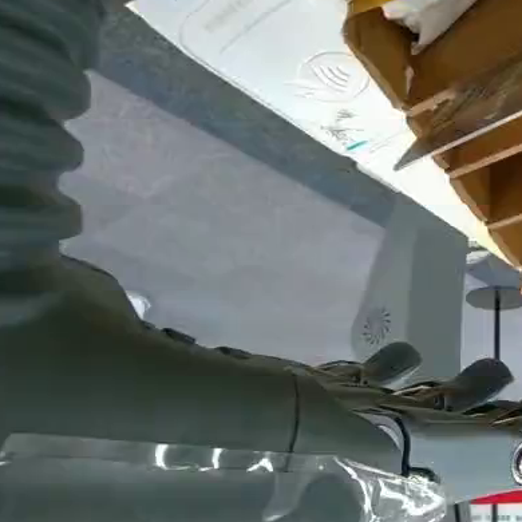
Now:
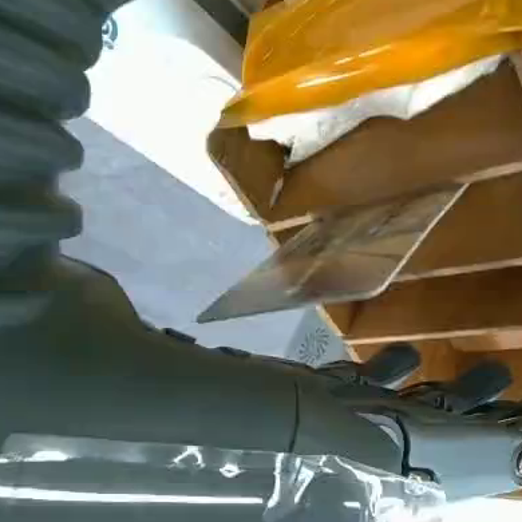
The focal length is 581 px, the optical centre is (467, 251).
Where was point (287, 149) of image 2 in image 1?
[414, 33]
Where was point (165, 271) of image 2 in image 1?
[219, 280]
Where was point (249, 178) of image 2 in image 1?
[386, 65]
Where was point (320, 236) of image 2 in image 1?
[475, 96]
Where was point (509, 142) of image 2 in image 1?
out of view
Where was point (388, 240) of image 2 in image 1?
out of view
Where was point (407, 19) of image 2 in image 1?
out of view
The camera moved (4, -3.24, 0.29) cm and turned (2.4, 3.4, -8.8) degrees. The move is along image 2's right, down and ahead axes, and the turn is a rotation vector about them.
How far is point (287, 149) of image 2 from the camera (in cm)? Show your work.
Match in image 1: (414, 33)
Lens distortion: small
Corrected for the turn = (414, 33) rotated by (-2.4, -3.4, 8.8) degrees = (412, 51)
Shift in x = 412 - 287 = 125 px
Pixels from centre = 412 - 467 = -55 px
Depth = (focal length * move right - pixels from centre * move ahead) / shift = (581 * 4 - (-55) * 0.29) / 125 = (2324 - (-15.95)) / 125 = 2339.95 / 125 = 18.7 cm
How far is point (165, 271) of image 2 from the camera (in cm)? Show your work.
Match in image 1: (219, 280)
Lens distortion: small
Corrected for the turn = (219, 280) rotated by (-2.4, -3.4, 8.8) degrees = (173, 263)
Shift in x = 173 - 165 = 8 px, too small to triangulate
Depth: about 246.9 cm
